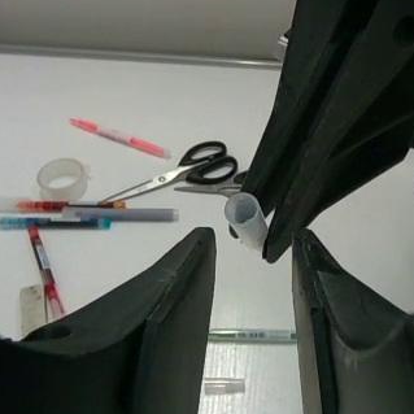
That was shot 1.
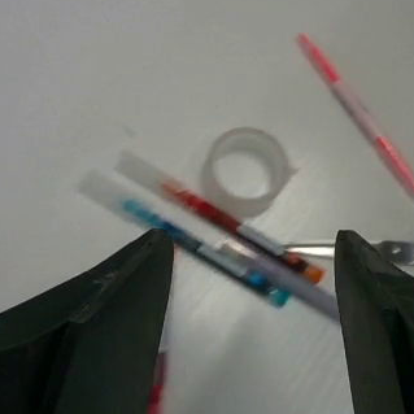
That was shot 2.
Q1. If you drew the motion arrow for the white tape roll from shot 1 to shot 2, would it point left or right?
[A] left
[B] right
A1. [B]

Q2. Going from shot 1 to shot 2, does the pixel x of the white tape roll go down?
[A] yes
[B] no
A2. [B]

